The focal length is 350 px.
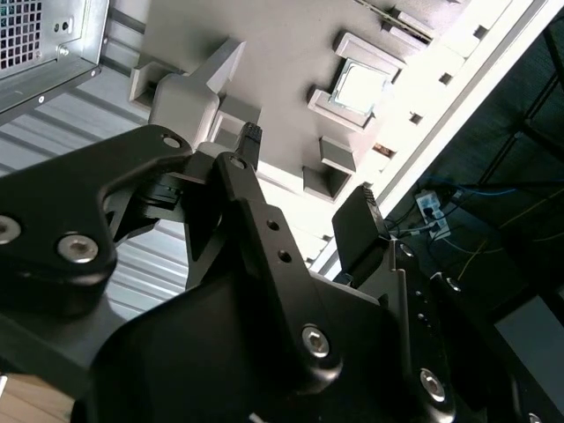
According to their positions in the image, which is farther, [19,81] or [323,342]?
[19,81]

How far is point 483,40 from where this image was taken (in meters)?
0.275

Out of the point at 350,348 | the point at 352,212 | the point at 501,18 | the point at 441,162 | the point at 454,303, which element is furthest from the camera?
the point at 441,162

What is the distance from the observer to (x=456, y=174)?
1.246 metres

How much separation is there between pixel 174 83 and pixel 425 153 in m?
0.251

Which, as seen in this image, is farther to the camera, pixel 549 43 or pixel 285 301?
pixel 549 43

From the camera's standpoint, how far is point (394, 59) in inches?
10.68

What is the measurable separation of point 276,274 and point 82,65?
0.940ft

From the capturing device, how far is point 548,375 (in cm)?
137.3

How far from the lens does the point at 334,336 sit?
0.070 meters

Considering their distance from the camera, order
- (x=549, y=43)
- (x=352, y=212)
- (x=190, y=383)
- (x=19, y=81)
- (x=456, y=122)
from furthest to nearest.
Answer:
(x=549, y=43)
(x=456, y=122)
(x=19, y=81)
(x=352, y=212)
(x=190, y=383)

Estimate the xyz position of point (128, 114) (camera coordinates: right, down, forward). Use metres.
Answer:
(-0.142, -0.089, 0.323)

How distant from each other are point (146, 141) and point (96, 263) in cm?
4.9

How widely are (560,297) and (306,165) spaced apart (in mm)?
1184

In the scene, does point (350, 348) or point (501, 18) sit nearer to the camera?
point (350, 348)

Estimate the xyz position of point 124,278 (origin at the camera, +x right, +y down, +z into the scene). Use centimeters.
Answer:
(-20.4, 8.9, 45.4)

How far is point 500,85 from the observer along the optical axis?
3.505ft

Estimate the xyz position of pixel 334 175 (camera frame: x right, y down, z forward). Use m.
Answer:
(0.050, -0.032, 0.327)

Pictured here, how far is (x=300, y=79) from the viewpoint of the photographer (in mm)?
292

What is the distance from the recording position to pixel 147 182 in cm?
10.2

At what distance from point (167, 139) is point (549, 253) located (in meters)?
1.739

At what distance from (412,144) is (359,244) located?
0.222 metres

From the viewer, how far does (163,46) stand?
11.12 inches
